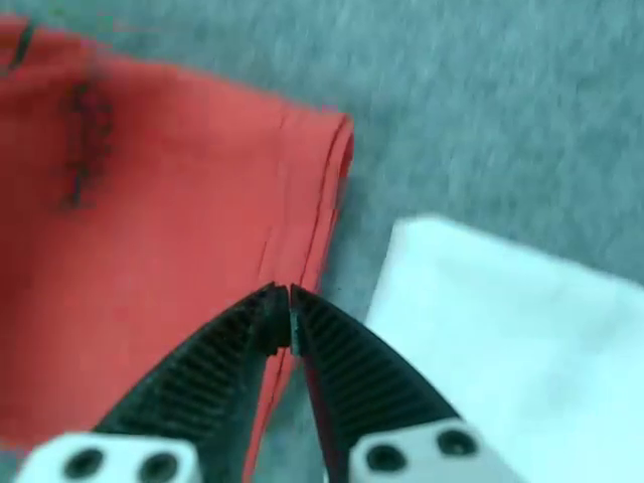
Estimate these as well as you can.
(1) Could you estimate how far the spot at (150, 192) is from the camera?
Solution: about 18.0 cm
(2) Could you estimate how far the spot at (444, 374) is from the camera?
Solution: about 20.0 cm
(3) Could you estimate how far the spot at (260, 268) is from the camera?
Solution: about 18.2 cm
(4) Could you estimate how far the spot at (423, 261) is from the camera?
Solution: about 18.8 cm
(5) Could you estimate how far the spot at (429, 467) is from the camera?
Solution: about 7.4 cm
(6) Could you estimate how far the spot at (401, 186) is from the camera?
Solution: about 19.7 cm
